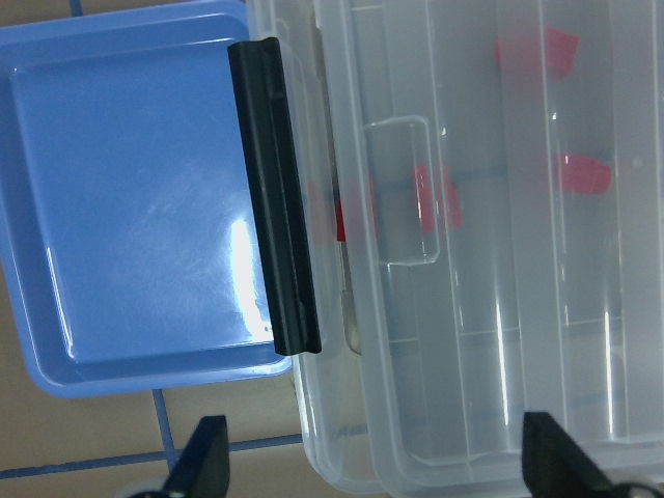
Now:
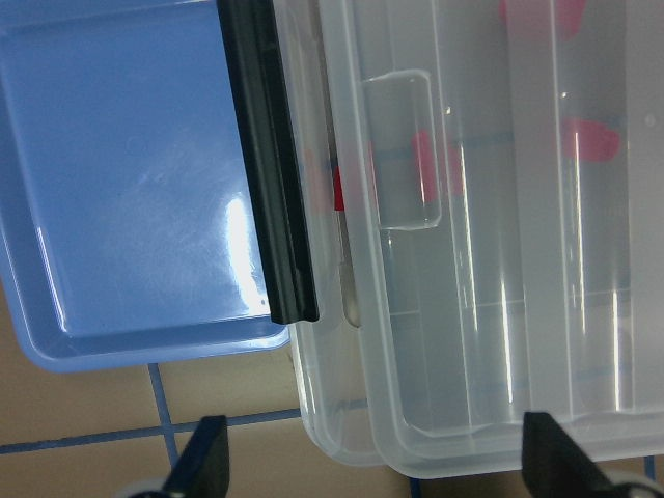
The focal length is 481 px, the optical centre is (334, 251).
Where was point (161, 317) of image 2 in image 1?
[166, 344]
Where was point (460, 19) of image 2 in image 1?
[455, 60]
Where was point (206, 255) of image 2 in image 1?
[211, 283]
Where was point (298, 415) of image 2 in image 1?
[299, 441]
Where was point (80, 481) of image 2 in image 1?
out of view
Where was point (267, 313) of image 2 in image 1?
[270, 340]
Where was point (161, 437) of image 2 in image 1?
[164, 462]
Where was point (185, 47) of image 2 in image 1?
[194, 85]
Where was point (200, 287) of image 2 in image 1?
[205, 314]
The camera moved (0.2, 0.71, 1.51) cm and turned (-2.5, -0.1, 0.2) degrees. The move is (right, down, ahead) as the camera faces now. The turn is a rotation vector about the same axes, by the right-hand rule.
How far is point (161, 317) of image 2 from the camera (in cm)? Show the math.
In image 1: (166, 344)
Lens distortion: small
Without the rotation = (166, 344) rotated by (2.5, 0.1, -0.2) degrees = (168, 323)
Disparity in x = 168 - 161 = 7 px, too small to triangulate
Depth ~ 45.8 cm
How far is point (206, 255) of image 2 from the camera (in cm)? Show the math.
In image 1: (211, 283)
Lens distortion: small
Without the rotation = (211, 283) rotated by (2.5, 0.1, -0.2) degrees = (212, 262)
Disparity in y = 262 - 255 = 7 px, too small to triangulate
Depth ~ 44.6 cm
